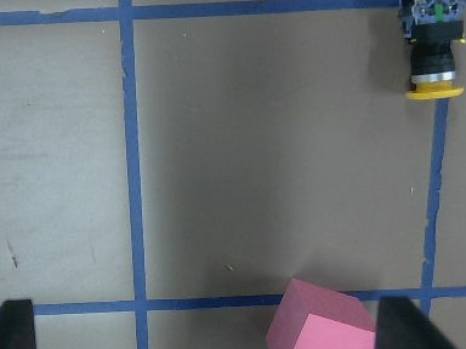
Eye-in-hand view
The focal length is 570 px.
What direction, left or right, puts the gripper in line with the pink cube?
right

How far to go forward till I'm level with the pink cube in millimetres? Number only.
231

